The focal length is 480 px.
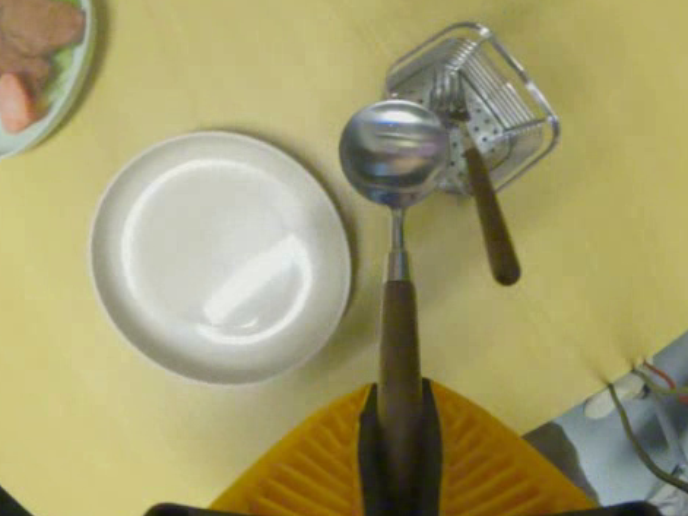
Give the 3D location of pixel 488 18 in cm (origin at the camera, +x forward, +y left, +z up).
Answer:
(33.3, -11.4, 22.5)

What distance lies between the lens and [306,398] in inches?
15.28

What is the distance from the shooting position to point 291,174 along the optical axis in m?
0.336

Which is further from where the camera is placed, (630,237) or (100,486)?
(100,486)

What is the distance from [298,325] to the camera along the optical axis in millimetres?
365

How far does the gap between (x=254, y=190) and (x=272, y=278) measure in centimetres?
7.7

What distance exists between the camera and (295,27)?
0.344 meters

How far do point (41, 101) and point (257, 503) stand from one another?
0.409 meters

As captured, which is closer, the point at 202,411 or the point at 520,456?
the point at 520,456

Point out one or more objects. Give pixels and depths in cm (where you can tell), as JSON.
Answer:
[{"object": "wire cutlery holder", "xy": [474, 86]}, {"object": "fork", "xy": [481, 181], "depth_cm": 25.6}, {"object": "white plate", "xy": [221, 256], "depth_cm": 36.5}, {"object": "spoon", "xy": [393, 171]}]

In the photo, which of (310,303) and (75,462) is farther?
(75,462)

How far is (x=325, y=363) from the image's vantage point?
38.2 cm

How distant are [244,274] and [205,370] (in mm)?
96

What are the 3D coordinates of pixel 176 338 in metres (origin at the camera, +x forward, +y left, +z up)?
(0.373, 0.138, -0.077)

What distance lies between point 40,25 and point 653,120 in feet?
1.822

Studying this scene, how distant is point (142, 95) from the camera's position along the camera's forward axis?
0.356 meters

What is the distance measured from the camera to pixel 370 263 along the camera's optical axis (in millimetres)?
367

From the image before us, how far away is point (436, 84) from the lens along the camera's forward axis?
13.15 inches
